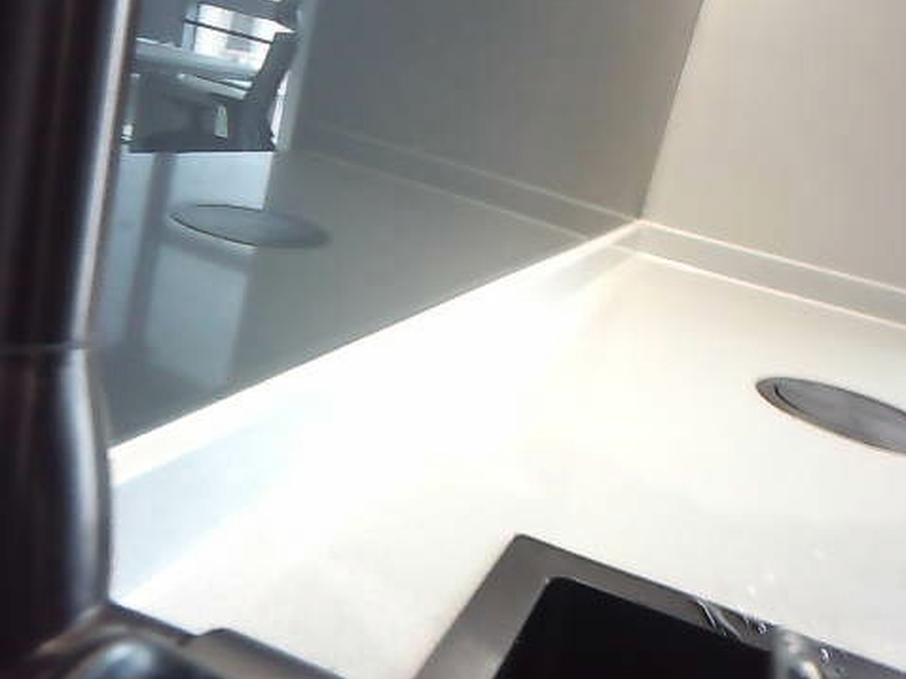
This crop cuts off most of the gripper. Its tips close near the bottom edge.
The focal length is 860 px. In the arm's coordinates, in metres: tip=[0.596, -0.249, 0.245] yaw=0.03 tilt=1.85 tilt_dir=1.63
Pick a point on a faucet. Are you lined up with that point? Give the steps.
Faucet: pixel (21, 239)
Going straight down, the gripper lands: below the picture
Gap right in the picture ≈ -0.079 m
Gap up in the picture ≈ 0.057 m
Picture right, in the arm's axes = (cos(yaw), sin(yaw)) = (cos(0.03), sin(0.03)) = (1.000, 0.030)
Picture up, in the arm's axes = (-sin(yaw), cos(yaw)) = (-0.030, 1.000)
Move = gap right × picture right + gap up × picture up = -0.079 × (1.000, 0.030) + 0.057 × (-0.030, 1.000) = (-0.081, 0.055) m
New position = tip + move = (0.596, -0.249) + (-0.081, 0.055) = (0.515, -0.194) m
Distance to move = √((-0.081)² + 0.055²) = 0.098 m
Lined up (within 0.02 m)? 0.098 ≥ 0.02, so no
